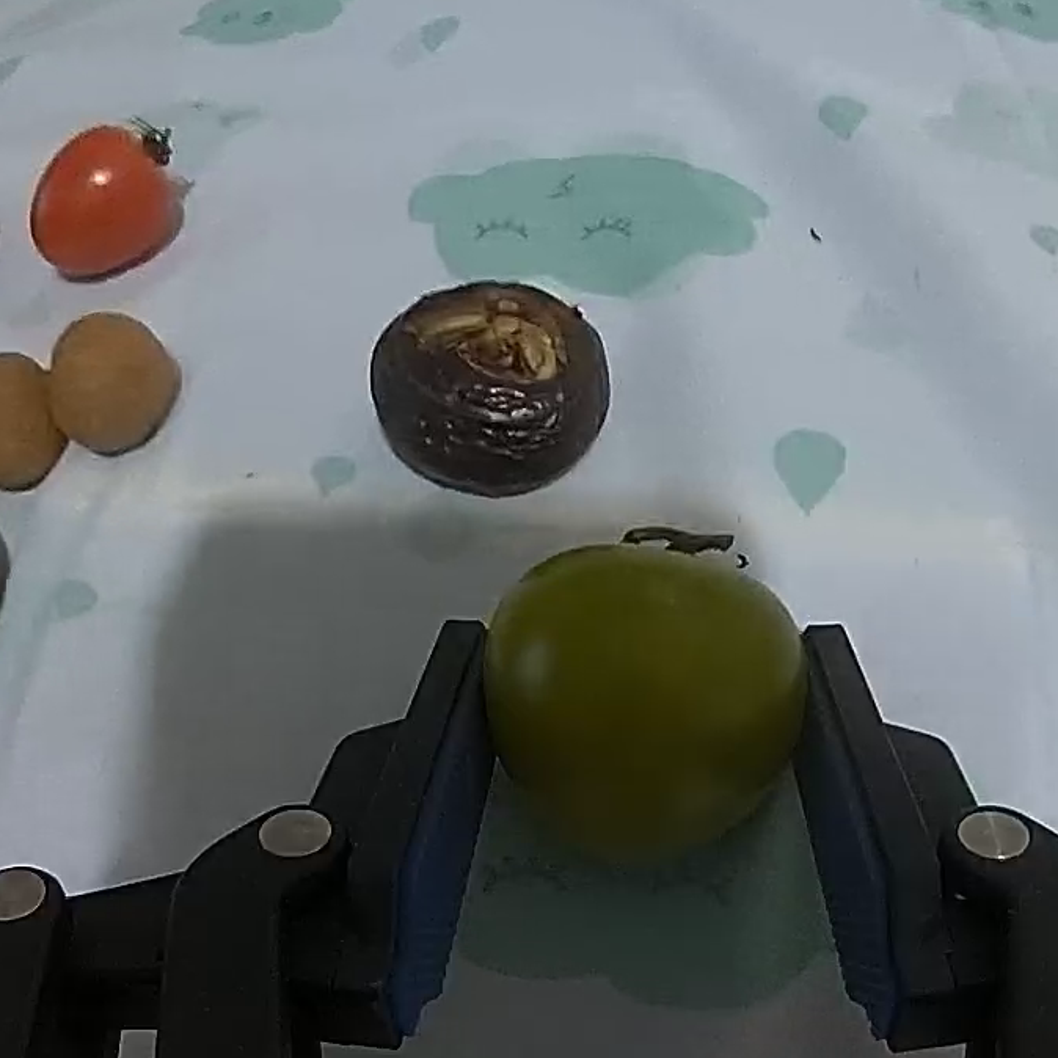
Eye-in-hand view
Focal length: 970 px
Is the green tomato at pixel x=647, y=685 under 1.6 cm wide? Return JSON.
Answer: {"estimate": false}
In the wrist camera image, does the red tomato at pixel x=105, y=203 need to be moved right or left to be at the green tomato at pixel x=647, y=685? Return JSON.
Answer: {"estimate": "right"}
With respect to the image's vertical axis, is the red tomato at pixel x=105, y=203 displaced down or up from the green tomato at pixel x=647, y=685? Return JSON.
Answer: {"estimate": "up"}
The green tomato at pixel x=647, y=685 is where the red tomato at pixel x=105, y=203 needs to go. Does it have to move closer to the camera or farther from the camera? Return JSON.
Answer: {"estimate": "closer"}
